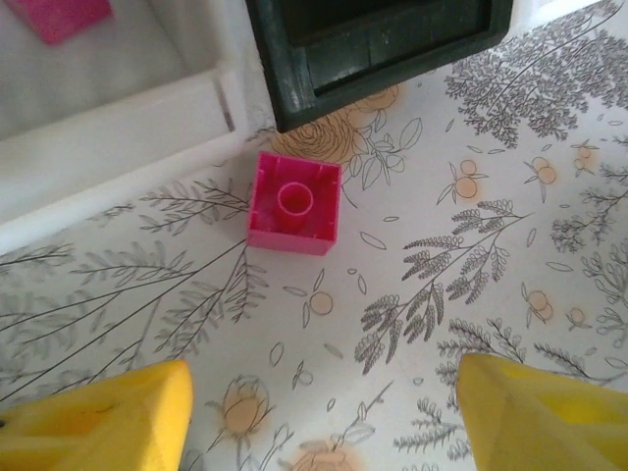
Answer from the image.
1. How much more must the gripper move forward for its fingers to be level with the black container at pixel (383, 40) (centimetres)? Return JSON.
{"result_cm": 9.8}
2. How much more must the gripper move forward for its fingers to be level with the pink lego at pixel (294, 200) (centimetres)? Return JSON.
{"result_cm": 6.7}
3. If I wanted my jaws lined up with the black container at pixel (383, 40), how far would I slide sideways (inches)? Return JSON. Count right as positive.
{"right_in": 0.9}
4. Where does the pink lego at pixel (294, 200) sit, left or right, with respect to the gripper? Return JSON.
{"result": "left"}
